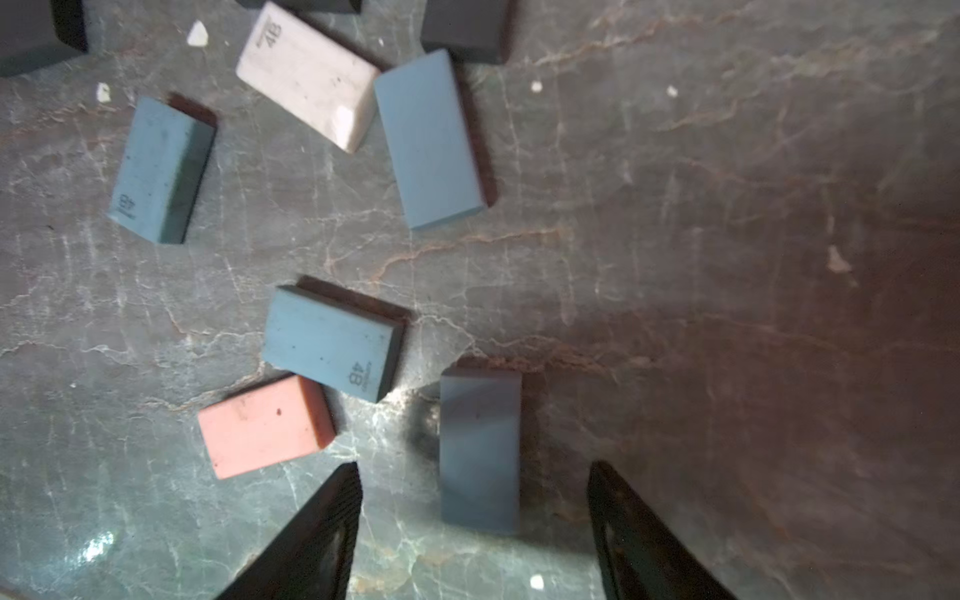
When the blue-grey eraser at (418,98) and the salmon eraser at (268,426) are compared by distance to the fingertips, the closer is the salmon eraser.
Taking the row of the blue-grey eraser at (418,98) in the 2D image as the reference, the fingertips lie below it.
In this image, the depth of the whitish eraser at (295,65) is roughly 10.7 cm.
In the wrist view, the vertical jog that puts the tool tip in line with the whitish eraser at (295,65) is 10.1 cm up.
